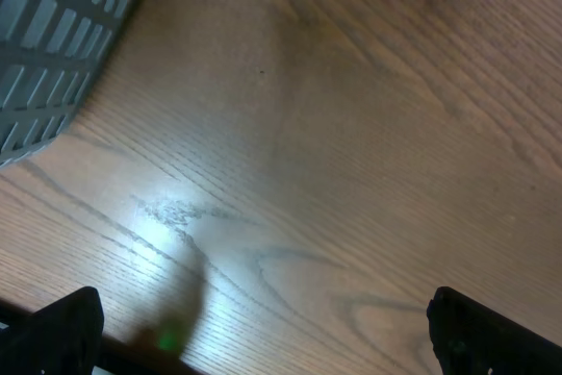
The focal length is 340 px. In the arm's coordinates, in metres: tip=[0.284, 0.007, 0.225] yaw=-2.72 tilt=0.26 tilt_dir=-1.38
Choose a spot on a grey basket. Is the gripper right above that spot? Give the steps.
Grey basket: pixel (16, 50)
Going straight down, the gripper lands at: (246, 172)
Gap right in the image ≈ -0.111 m
Gap up in the image ≈ 0.083 m
Image right, in the arm's axes = (cos(yaw), sin(yaw)) = (cos(-2.72), sin(-2.72)) = (-0.912, -0.409)
Image up, in the arm's axes = (-sin(yaw), cos(yaw)) = (0.409, -0.912)
Move = gap right · image right + gap up · image up = -0.111 · (-0.912, -0.409) + 0.083 · (0.409, -0.912) = (0.135, -0.030) m
New position = tip + move = (0.284, 0.007) + (0.135, -0.030) = (0.419, -0.023) m
Length of the move = √(0.135² + (-0.030)²) = 0.138 m
Lined up (within 0.02 m)? 0.138 ≥ 0.02, so no
